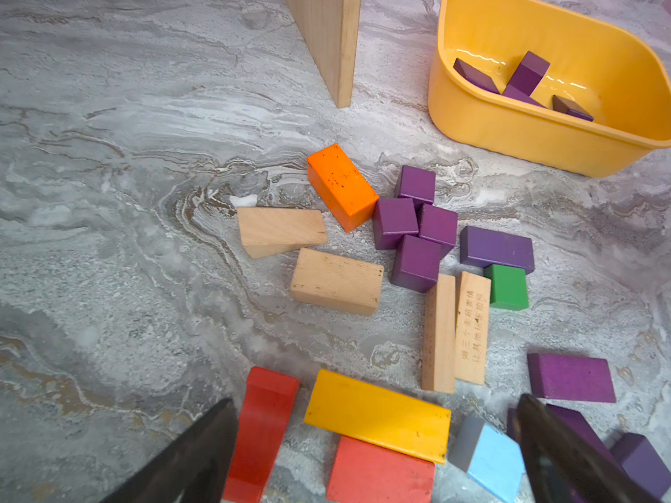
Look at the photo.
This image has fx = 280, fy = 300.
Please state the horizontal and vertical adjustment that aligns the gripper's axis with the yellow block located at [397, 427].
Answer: 0.012 m right and 0.085 m down.
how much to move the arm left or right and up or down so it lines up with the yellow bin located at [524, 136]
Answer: 0.138 m right and 0.056 m up.
